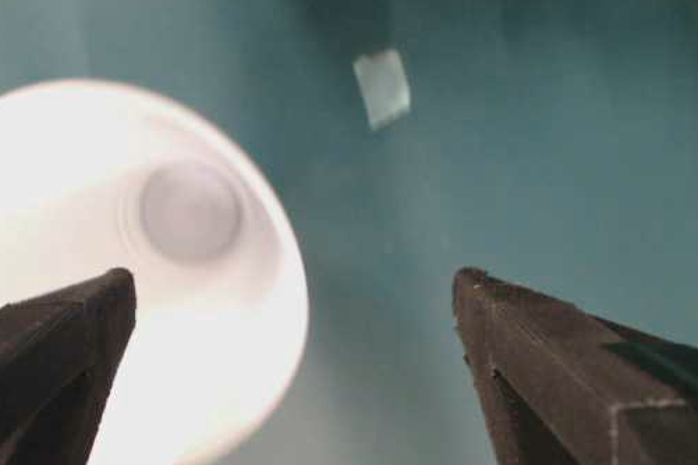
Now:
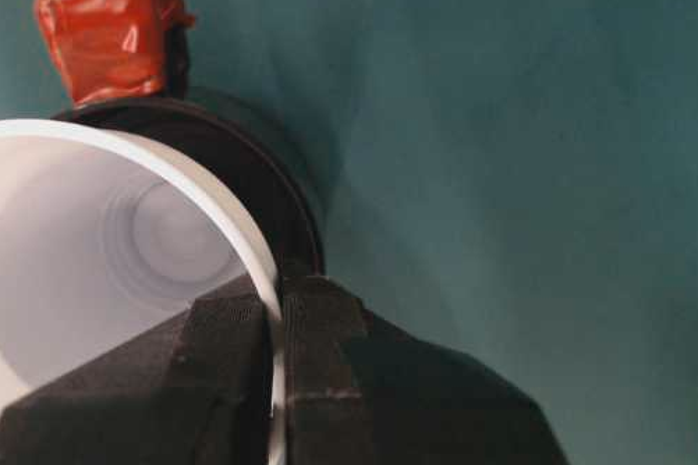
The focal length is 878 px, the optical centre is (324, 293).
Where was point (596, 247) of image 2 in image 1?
out of view
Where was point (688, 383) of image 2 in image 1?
out of view
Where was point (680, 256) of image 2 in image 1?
out of view
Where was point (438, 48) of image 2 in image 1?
out of view
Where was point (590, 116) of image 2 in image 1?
out of view
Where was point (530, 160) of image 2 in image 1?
out of view
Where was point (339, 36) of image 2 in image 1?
out of view
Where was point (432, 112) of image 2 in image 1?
out of view
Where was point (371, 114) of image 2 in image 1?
out of view
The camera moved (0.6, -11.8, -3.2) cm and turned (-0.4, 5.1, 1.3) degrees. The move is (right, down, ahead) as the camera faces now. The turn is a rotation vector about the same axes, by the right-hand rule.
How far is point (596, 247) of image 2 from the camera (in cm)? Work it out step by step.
Same point in image 1: out of view, so can't triangulate
Depth by eye ≈ 24.1 cm
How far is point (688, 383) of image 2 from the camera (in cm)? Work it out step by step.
Same point in image 1: out of view, so can't triangulate
Depth by eye ≈ 25.3 cm
